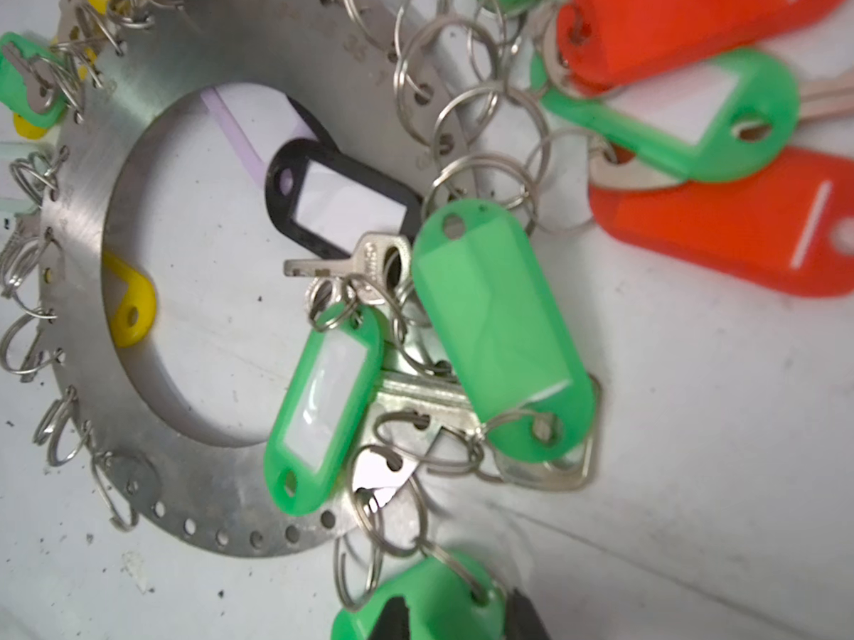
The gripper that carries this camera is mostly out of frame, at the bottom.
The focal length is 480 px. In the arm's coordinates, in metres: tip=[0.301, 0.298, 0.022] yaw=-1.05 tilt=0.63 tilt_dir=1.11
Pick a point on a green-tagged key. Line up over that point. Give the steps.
Green-tagged key: at (23, 84)
Spot straight below the gripper: (457, 615)
Offset right in the image ≈ -0.155 m
Offset up in the image ≈ 0.138 m
Image right, in the arm's axes = (cos(yaw), sin(yaw)) = (cos(-1.05), sin(-1.05)) = (0.498, -0.867)
Image up, in the arm's axes = (-sin(yaw), cos(yaw)) = (0.867, 0.498)
Move = offset right · image right + offset up · image up = -0.155 · (0.498, -0.867) + 0.138 · (0.867, 0.498) = (0.042, 0.203) m
New position = tip + move = (0.301, 0.298) + (0.042, 0.203) = (0.343, 0.501) m
Distance to move = √(0.042² + 0.203²) = 0.207 m
Lined up before the move (within 0.02 m)? 0.207 ≥ 0.02, so no
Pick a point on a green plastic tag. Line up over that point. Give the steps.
Green plastic tag: at (331, 389)
Spot straight below the gripper: (457, 615)
Offset right in the image ≈ -0.029 m
Offset up in the image ≈ 0.044 m
Image right, in the arm's axes = (cos(yaw), sin(yaw)) = (cos(-1.05), sin(-1.05)) = (0.498, -0.867)
Image up, in the arm's axes = (-sin(yaw), cos(yaw)) = (0.867, 0.498)
Move = offset right · image right + offset up · image up = -0.029 · (0.498, -0.867) + 0.044 · (0.867, 0.498) = (0.024, 0.047) m
New position = tip + move = (0.301, 0.298) + (0.024, 0.047) = (0.325, 0.345) m
Distance to move = √(0.024² + 0.047²) = 0.053 m
Lined up before the move (within 0.02 m)? 0.053 ≥ 0.02, so no
